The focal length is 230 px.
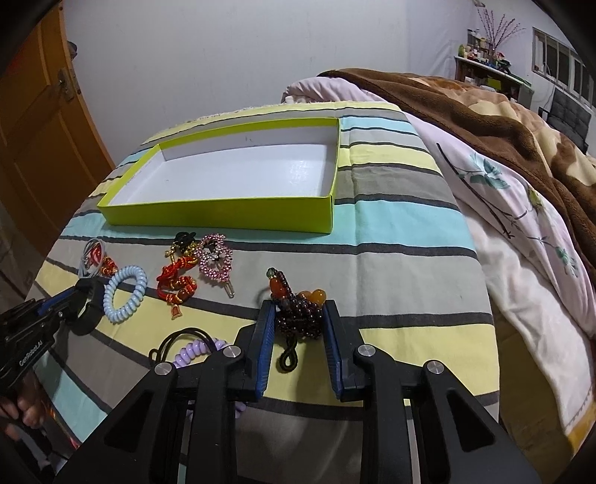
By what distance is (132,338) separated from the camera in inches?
5.03

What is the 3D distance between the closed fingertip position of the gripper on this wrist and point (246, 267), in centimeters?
5.2

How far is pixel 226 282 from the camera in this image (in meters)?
0.150

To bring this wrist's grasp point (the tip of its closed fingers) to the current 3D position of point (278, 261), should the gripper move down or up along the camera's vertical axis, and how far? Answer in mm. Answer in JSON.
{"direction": "up", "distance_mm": 29}

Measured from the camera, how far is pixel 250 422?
9.3cm

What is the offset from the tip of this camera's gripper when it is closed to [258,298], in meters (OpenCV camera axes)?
(-0.025, -0.006, 0.011)

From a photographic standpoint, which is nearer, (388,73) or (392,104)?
(392,104)

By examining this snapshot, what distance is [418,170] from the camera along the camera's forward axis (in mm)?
198

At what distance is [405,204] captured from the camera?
17.0cm

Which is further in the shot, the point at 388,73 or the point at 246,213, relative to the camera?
the point at 388,73

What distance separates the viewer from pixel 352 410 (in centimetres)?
9.2

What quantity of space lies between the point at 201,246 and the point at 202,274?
0.074ft

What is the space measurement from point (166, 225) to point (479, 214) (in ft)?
1.447

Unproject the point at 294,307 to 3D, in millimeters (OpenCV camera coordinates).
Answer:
(-1, 28, 108)

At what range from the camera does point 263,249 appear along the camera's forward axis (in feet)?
0.541

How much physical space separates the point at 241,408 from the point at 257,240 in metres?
0.117

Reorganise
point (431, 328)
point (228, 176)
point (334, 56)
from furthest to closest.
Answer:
point (334, 56), point (228, 176), point (431, 328)

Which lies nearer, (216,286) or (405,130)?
(216,286)

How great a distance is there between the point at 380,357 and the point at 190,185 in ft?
0.819

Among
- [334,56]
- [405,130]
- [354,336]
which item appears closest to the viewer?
[354,336]

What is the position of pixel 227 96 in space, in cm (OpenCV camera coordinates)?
(-38.5, -86.0, 103.3)

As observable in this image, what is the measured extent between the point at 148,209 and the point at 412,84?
0.717 m

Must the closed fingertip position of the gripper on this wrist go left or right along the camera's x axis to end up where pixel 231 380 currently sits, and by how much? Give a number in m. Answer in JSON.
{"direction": "left", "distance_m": 0.022}

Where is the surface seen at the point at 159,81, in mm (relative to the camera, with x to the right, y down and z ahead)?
(-728, -898, 807)

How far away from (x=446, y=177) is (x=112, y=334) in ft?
1.586

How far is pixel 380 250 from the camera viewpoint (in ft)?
0.486

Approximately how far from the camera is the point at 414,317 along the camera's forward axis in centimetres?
11.6
